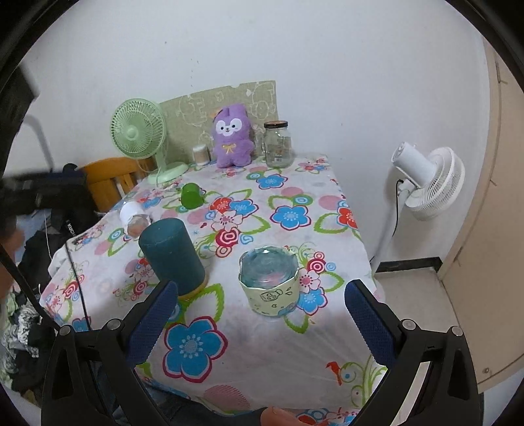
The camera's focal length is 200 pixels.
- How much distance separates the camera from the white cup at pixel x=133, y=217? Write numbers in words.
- fourteen inches
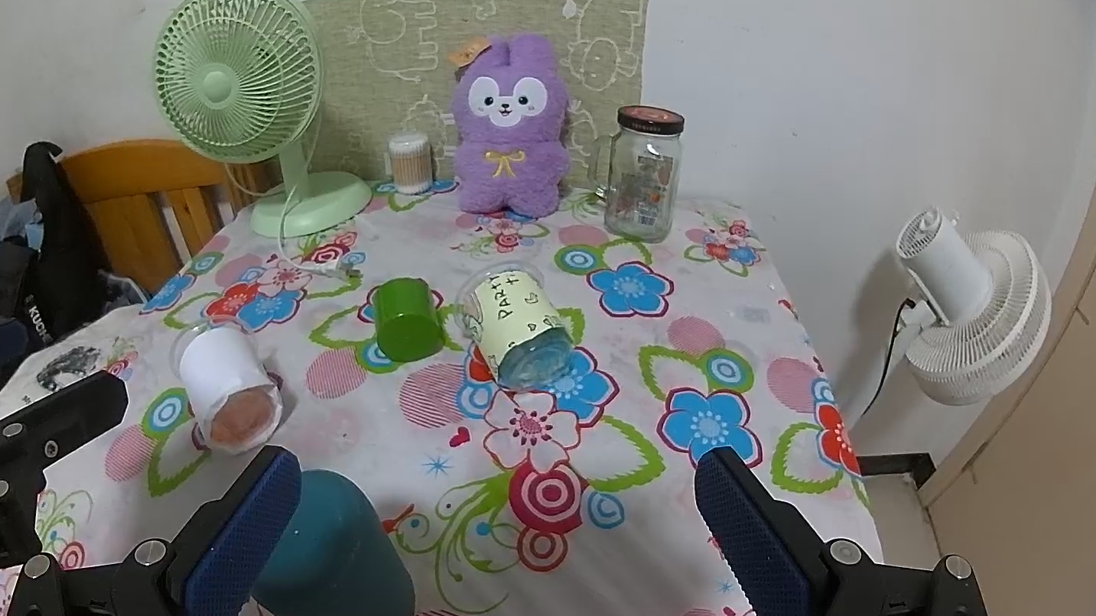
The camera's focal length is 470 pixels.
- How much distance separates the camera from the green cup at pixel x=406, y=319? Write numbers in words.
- fourteen inches
